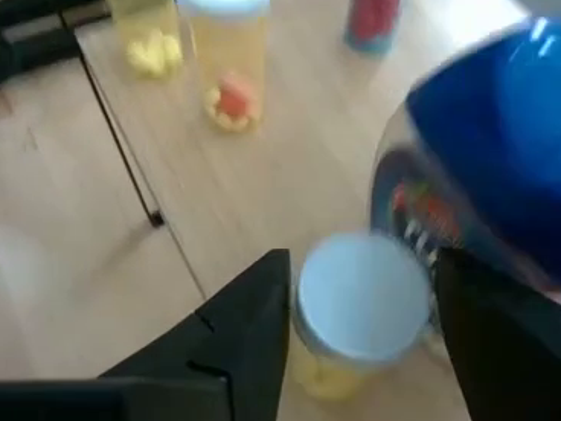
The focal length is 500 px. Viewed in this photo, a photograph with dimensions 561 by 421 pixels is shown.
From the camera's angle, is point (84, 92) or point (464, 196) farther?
point (84, 92)

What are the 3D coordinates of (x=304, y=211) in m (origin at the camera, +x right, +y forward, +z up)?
(0.009, 0.175, 0.000)

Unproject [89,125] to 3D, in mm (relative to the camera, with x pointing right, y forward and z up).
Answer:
(-138, 373, 62)

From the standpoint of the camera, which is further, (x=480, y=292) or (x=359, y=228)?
(x=359, y=228)

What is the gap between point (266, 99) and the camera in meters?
0.200

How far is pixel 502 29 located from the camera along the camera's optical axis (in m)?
0.226

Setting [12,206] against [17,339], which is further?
[12,206]

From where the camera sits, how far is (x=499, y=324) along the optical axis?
0.076 metres

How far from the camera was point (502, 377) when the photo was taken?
0.076m

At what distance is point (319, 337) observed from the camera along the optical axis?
3.68 inches

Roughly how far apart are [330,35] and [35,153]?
24.1 cm

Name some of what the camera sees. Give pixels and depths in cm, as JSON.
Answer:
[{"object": "white cap", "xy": [339, 278], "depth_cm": 9.8}, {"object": "light-wood shelf", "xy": [11, 224], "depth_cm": 33.3}, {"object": "large blue bottle", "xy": [560, 209], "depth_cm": 7.9}, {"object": "white-capped bottle", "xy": [362, 307], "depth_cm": 9.6}]

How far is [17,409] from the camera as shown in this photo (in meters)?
0.036

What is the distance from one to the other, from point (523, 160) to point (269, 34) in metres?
0.160

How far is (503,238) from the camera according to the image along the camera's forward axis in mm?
92

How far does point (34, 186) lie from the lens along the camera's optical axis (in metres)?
0.347

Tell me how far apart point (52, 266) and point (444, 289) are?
280 millimetres

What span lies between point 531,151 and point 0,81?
40.9 cm
